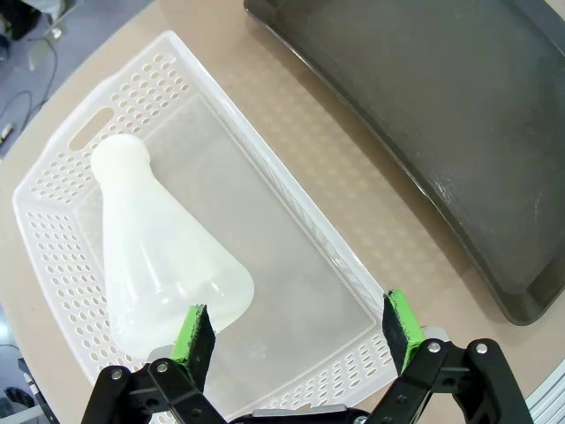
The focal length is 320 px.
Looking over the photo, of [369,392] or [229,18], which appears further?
[229,18]

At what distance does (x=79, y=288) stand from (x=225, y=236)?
0.141m

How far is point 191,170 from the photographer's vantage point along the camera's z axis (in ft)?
0.878

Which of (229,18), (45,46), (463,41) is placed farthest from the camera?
(45,46)

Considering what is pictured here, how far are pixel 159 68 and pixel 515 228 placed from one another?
31.8 centimetres

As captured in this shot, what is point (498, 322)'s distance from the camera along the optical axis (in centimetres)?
21.4

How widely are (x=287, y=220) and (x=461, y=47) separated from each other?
236 mm

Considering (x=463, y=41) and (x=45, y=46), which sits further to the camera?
(x=45, y=46)

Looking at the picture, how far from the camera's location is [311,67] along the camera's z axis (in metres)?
0.251

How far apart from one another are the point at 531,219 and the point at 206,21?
370 millimetres

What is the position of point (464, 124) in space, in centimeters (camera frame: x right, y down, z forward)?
(15.6, -7.9, 23.5)

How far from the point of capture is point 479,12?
0.244 metres

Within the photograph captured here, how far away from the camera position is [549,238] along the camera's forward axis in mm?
212

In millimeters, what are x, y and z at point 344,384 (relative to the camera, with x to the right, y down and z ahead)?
(41, 111, 189)

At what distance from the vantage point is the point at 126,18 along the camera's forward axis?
4.415 feet

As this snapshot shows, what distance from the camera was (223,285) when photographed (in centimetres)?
18.8

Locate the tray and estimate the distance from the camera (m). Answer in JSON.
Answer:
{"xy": [441, 106], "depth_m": 0.240}

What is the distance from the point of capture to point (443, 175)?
234 mm
